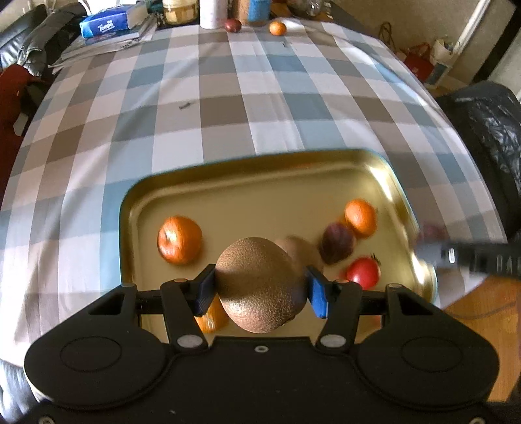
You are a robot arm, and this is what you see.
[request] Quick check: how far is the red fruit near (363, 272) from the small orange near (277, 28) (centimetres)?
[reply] Roughly 51.5 cm.
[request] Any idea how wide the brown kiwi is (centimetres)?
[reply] Around 4.6 cm across.
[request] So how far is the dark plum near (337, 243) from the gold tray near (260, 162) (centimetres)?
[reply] I'd say 11.6 cm.
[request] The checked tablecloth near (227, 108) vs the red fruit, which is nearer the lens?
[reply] The red fruit, I think.
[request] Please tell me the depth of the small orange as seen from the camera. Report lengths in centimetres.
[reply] Around 42.7 cm.
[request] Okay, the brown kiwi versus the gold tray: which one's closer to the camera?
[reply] It looks like the brown kiwi is nearer.
